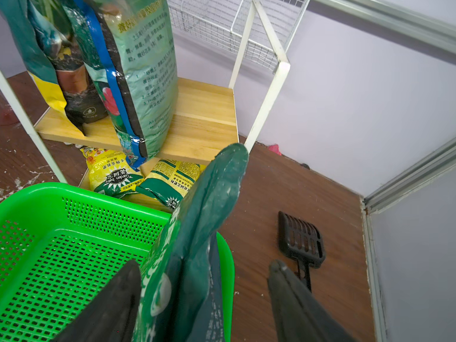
Query: Where should a highlight box go to cover the bag @ (46, 41), right or left?
Result: left
Query: Assuming x increases rightward, does the bag @ (46, 41) have a larger x-coordinate than the image's centre pixel?
Result: no
